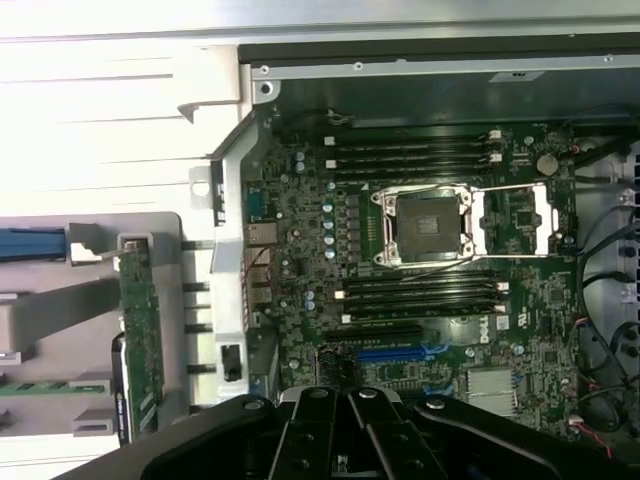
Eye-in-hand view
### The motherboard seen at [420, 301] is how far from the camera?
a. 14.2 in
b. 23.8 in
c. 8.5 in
a

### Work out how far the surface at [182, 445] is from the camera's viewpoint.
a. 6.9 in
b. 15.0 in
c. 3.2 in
c

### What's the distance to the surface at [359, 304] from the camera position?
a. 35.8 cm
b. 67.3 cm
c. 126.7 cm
a

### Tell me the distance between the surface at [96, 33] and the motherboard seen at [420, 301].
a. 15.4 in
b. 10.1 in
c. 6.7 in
a

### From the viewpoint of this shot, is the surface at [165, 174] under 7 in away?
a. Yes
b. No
b

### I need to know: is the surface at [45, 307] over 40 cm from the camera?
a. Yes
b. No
b

